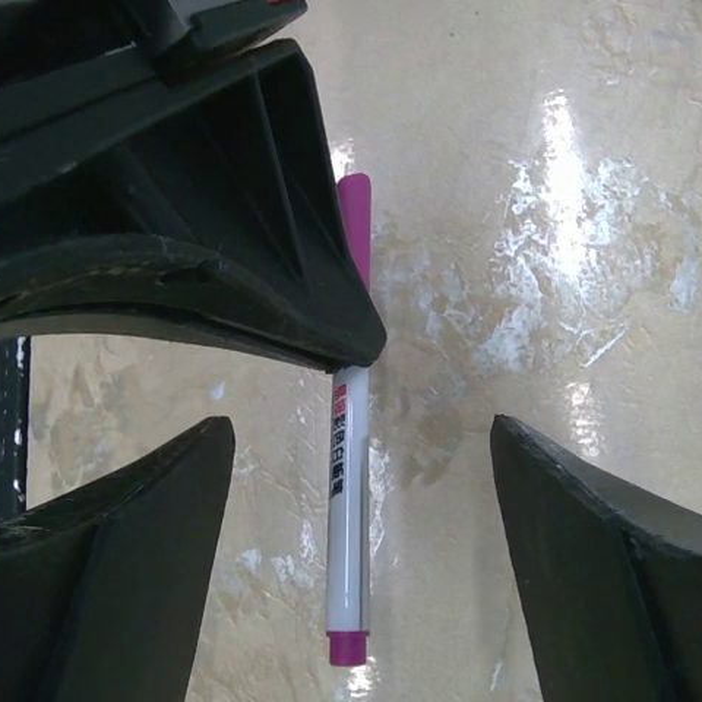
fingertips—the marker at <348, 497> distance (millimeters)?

18

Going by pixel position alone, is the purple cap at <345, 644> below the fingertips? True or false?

True

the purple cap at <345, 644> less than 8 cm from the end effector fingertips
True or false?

True

